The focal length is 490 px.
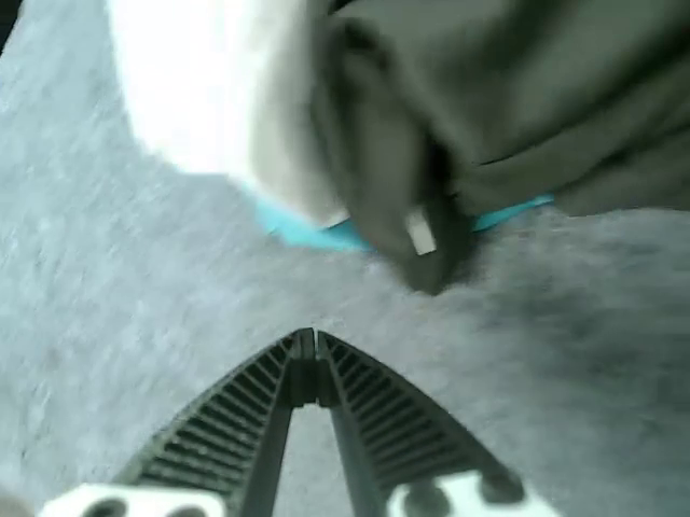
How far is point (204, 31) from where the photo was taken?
0.450 feet

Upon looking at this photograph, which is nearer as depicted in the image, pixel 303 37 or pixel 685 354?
pixel 303 37

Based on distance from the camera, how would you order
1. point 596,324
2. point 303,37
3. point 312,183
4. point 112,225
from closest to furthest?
point 303,37
point 312,183
point 596,324
point 112,225

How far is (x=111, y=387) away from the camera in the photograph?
0.268 metres

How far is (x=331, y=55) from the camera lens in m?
0.131

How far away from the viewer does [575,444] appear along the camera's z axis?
0.642ft

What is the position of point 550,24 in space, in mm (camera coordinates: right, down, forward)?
(50, -57, 118)

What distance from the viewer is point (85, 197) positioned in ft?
0.978

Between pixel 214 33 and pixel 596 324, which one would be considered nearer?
pixel 214 33

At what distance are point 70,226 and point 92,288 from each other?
4.4 cm

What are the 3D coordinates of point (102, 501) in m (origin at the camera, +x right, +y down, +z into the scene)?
(-0.035, 0.035, 0.071)

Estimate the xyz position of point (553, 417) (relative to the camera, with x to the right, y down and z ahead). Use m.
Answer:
(0.086, 0.064, 0.200)

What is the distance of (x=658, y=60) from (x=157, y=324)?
24.7cm

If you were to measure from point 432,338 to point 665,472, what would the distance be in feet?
0.330

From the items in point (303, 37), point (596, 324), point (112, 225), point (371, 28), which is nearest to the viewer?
point (371, 28)

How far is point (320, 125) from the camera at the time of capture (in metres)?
0.150

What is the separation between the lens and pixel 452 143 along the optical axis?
14.4 centimetres

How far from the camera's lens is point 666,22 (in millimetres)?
113

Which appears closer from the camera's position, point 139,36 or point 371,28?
point 371,28

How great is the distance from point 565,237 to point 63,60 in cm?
32.9

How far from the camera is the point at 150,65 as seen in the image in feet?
0.477

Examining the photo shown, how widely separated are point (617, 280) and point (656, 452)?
68 mm

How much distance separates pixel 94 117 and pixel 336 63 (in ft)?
0.772
